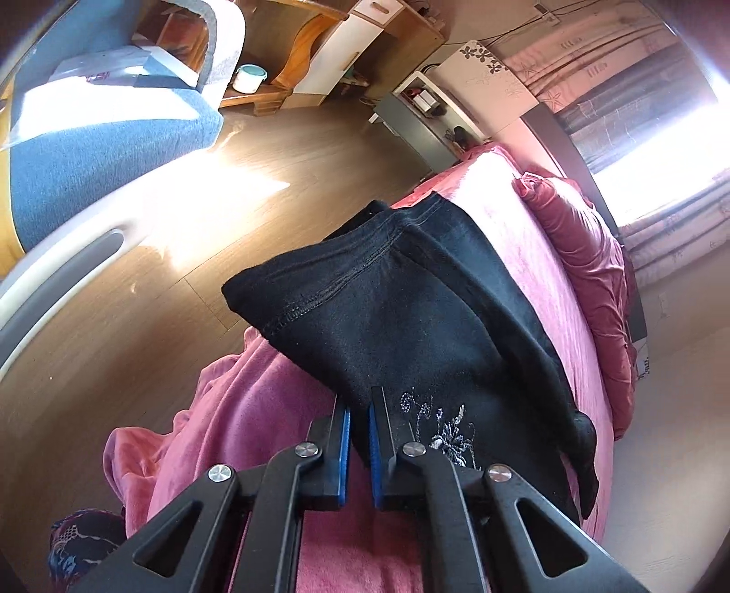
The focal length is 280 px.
### Depth estimate for the wooden floor at column 283, row 146, please. Reply in plain English.
Its depth is about 89.8 centimeters.

### How far away from the viewer does the pink bed at column 516, row 228 sit? Reply in plain English.
Around 57.0 centimeters.

### From this vantage point, how far off is pixel column 276, row 155? Reply in plain English.
Somewhere near 85.8 centimeters.

### How long would a straight line from the pink bed at column 516, row 228 to pixel column 596, row 261 be? Reply in plain English.
64.9 centimeters

### How much greater is the camera distance to pixel column 402, row 137 than to pixel column 596, row 261? Reply in plain English.
My estimate is 46.8 centimeters.

